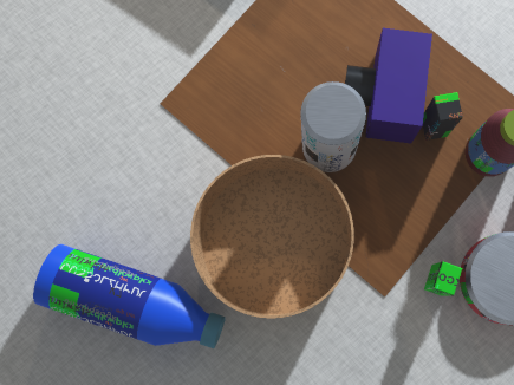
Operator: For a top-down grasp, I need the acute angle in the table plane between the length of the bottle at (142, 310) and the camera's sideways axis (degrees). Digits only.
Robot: 19
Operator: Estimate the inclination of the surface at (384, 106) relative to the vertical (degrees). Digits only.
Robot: 90
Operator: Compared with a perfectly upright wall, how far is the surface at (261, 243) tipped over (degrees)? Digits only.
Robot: 90
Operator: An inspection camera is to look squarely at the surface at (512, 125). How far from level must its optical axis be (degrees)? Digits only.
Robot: 89
